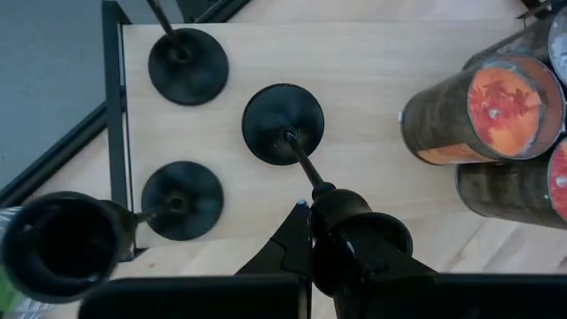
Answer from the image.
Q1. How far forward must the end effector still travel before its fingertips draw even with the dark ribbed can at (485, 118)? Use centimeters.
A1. Estimated 11.1 cm.

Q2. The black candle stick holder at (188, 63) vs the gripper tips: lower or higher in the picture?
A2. In the picture, the black candle stick holder at (188, 63) appears higher than the gripper tips.

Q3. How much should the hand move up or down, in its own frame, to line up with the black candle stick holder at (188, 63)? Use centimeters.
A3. You'd move 5.2 cm up.

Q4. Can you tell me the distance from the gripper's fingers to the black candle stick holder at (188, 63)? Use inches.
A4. Looks like 7.6 in.

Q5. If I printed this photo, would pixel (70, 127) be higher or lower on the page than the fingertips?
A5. Pixel (70, 127) is higher in the photo.

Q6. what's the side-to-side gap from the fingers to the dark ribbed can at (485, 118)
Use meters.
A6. Roughly 0.136 m to the right.

